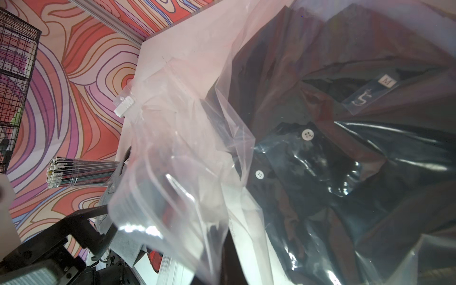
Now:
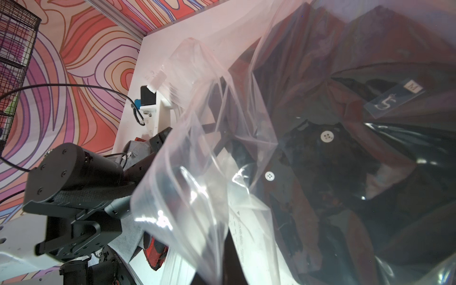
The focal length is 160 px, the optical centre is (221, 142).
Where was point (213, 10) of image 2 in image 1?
[208, 11]
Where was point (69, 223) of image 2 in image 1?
moved
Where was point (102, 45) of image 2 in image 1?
[102, 53]
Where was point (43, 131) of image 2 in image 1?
[48, 140]
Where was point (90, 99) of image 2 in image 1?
[93, 106]
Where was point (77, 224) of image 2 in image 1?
moved
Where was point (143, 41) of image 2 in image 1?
[142, 46]
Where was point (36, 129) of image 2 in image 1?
[42, 138]
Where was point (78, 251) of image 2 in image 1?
moved
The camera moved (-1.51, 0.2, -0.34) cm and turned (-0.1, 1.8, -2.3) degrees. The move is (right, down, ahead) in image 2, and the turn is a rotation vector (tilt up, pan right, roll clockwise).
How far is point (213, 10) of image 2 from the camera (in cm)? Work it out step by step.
In image 1: (208, 11)
Lens distortion: small, but non-square pixels can throw off triangulation
Estimated depth ~ 44.6 cm
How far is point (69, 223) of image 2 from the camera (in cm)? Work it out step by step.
In image 1: it moved, so can't triangulate
Estimated depth ~ 17.0 cm
